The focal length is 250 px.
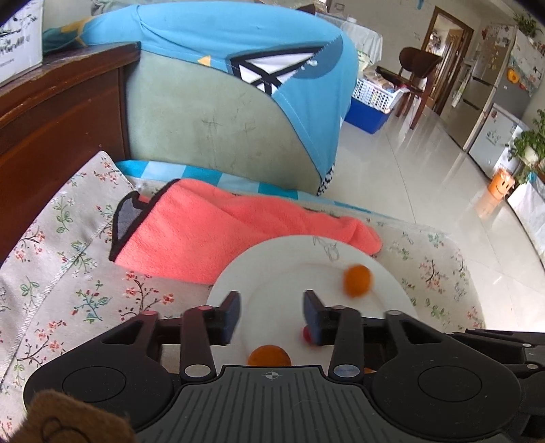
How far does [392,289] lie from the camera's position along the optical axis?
0.800ft

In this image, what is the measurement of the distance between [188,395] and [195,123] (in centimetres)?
34.2

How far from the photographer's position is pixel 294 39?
222 mm

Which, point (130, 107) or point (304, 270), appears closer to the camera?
point (304, 270)

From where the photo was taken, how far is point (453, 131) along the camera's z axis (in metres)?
2.42

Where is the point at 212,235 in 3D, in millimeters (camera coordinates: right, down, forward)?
(-57, 0, 234)

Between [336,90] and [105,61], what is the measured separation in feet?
0.93

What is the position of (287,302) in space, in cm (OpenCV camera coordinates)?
(1.3, 5.9, 22.1)

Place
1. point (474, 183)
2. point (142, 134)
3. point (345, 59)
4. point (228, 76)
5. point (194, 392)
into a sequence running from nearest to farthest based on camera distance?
point (194, 392) → point (345, 59) → point (228, 76) → point (142, 134) → point (474, 183)

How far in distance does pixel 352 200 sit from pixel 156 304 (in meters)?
0.88

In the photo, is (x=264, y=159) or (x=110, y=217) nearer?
(x=110, y=217)

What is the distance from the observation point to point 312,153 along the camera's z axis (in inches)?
12.62

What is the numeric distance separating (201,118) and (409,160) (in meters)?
1.51

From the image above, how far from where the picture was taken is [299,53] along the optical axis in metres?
0.23

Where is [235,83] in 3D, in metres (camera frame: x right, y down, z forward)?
(-0.046, -0.187, 0.269)

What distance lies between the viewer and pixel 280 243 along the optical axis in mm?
252

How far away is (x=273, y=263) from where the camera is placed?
9.40 inches

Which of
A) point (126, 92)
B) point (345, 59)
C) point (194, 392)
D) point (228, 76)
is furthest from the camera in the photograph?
point (126, 92)

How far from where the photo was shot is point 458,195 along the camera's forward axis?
1314 millimetres

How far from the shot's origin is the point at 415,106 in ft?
6.78

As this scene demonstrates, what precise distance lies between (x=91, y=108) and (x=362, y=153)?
51.41 inches

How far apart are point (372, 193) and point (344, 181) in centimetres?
13.2

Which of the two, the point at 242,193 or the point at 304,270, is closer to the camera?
the point at 304,270
